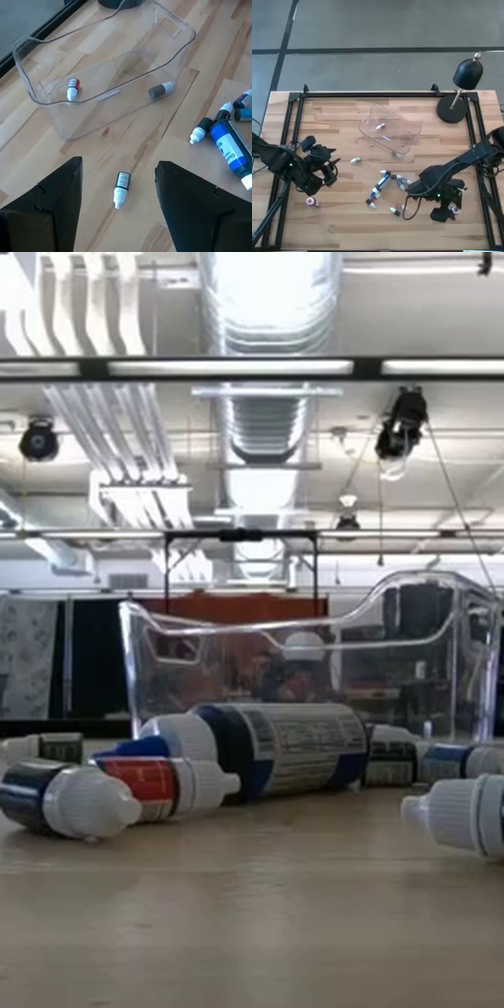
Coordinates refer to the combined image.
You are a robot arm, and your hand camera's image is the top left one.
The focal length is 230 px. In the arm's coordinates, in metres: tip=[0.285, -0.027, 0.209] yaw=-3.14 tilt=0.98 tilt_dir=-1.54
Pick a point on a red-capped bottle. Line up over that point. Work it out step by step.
Red-capped bottle: at (73, 88)
Where the gripper would land: (118, 244)
Offset right in the image ≈ -0.072 m
Offset up in the image ≈ 0.256 m
Image right, in the arm's axes = (cos(yaw), sin(yaw)) = (cos(-3.14), sin(-3.14)) = (-1.000, -0.002)
Image up, in the arm's axes = (-sin(yaw), cos(yaw)) = (0.002, -1.000)
Move = offset right × image right + offset up × image up = -0.072 × (-1.000, -0.002) + 0.256 × (0.002, -1.000) = (0.073, -0.256) m
Target = tip + move = (0.285, -0.027) + (0.073, -0.256) = (0.358, -0.283) m
Length of the move = √(0.073² + (-0.256)²) = 0.266 m
Lined up to begin with (within 0.02 m)? 0.266 ≥ 0.02, so no
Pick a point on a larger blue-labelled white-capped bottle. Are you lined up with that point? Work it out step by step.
Larger blue-labelled white-capped bottle: at (232, 146)
Where the gripper would land: (118, 244)
Offset right in the image ≈ 0.154 m
Offset up in the image ≈ 0.108 m
Image right, in the arm's axes = (cos(yaw), sin(yaw)) = (cos(-3.14), sin(-3.14)) = (-1.000, -0.002)
Image up, in the arm's axes = (-sin(yaw), cos(yaw)) = (0.002, -1.000)
Move = offset right × image right + offset up × image up = 0.154 × (-1.000, -0.002) + 0.108 × (0.002, -1.000) = (-0.154, -0.108) m
Target = tip + move = (0.285, -0.027) + (-0.154, -0.108) = (0.131, -0.135) m
Length of the move = √((-0.154)² + (-0.108)²) = 0.188 m
Lined up (within 0.02 m)? 0.188 ≥ 0.02, so no
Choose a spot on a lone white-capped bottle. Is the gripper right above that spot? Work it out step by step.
Lone white-capped bottle: at (121, 189)
Where the gripper would land: (118, 244)
Offset right in the image ≈ 0.006 m
Offset up in the image ≈ 0.063 m
Image right, in the arm's axes = (cos(yaw), sin(yaw)) = (cos(-3.14), sin(-3.14)) = (-1.000, -0.002)
Image up, in the arm's axes = (-sin(yaw), cos(yaw)) = (0.002, -1.000)
Move = offset right × image right + offset up × image up = 0.006 × (-1.000, -0.002) + 0.063 × (0.002, -1.000) = (-0.006, -0.063) m
Target = tip + move = (0.285, -0.027) + (-0.006, -0.063) = (0.279, -0.090) m
Length of the move = √((-0.006)² + (-0.063)²) = 0.063 m
Lined up (within 0.02 m)? 0.063 ≥ 0.02, so no
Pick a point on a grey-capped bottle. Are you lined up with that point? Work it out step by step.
Grey-capped bottle: at (161, 89)
Where the gripper would land: (118, 244)
Offset right in the image ≈ 0.083 m
Offset up in the image ≈ 0.234 m
Image right, in the arm's axes = (cos(yaw), sin(yaw)) = (cos(-3.14), sin(-3.14)) = (-1.000, -0.002)
Image up, in the arm's axes = (-sin(yaw), cos(yaw)) = (0.002, -1.000)
Move = offset right × image right + offset up × image up = 0.083 × (-1.000, -0.002) + 0.234 × (0.002, -1.000) = (-0.083, -0.234) m
Target = tip + move = (0.285, -0.027) + (-0.083, -0.234) = (0.202, -0.261) m
Length of the move = √((-0.083)² + (-0.234)²) = 0.248 m
Lined up (within 0.02 m)? 0.248 ≥ 0.02, so no
